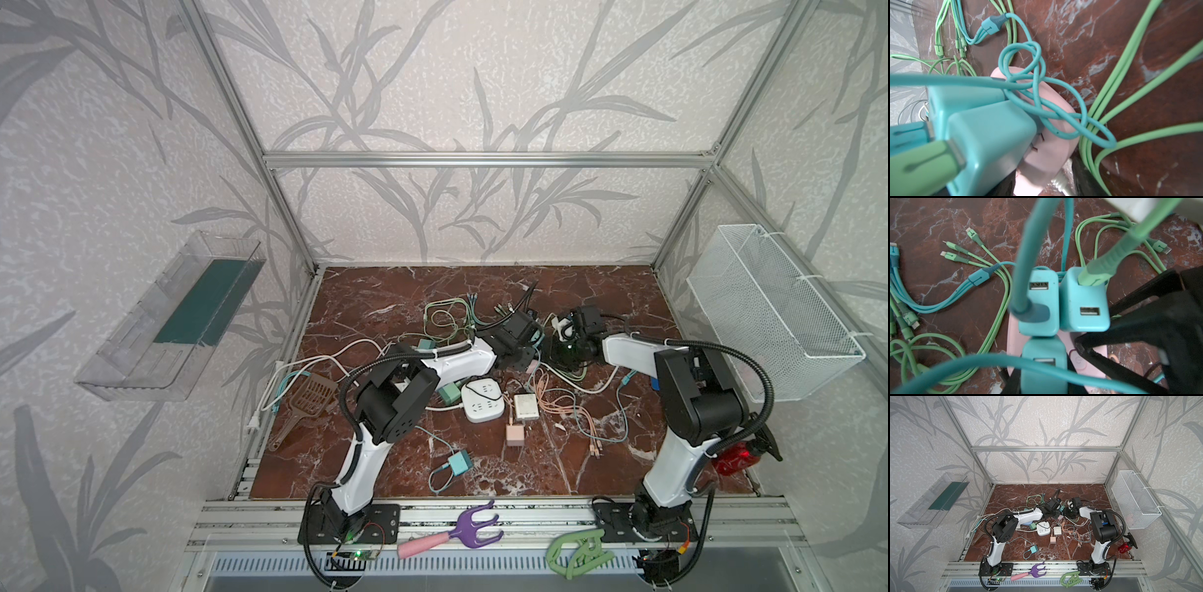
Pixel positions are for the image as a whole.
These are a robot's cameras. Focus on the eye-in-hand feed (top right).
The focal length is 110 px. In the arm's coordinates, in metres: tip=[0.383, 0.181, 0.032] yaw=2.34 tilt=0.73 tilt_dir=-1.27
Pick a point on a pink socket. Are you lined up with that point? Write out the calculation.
Pink socket: at (1051, 152)
Where the gripper would land if lowered straight down: (1041, 161)
Offset right in the image ≈ 0.014 m
Offset up in the image ≈ 0.016 m
Image right, in the arm's axes = (cos(yaw), sin(yaw)) = (cos(2.34), sin(2.34)) = (-0.696, 0.718)
Image up, in the arm's axes = (-sin(yaw), cos(yaw)) = (-0.718, -0.696)
Move = offset right × image right + offset up × image up = 0.014 × (-0.696, 0.718) + 0.016 × (-0.718, -0.696) = (-0.021, -0.001) m
Target = tip + move = (0.383, 0.181) + (-0.021, -0.001) = (0.362, 0.180) m
Distance to move = √((-0.021)² + (-0.001)²) = 0.021 m
Lined up (within 0.02 m)? 0.021 ≥ 0.02, so no
